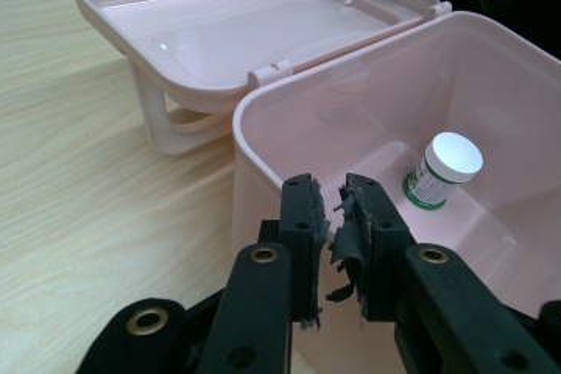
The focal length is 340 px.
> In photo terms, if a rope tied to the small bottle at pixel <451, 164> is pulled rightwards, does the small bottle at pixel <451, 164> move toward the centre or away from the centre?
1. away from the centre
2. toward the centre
1
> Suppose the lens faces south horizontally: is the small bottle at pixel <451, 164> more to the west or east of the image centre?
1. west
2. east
1
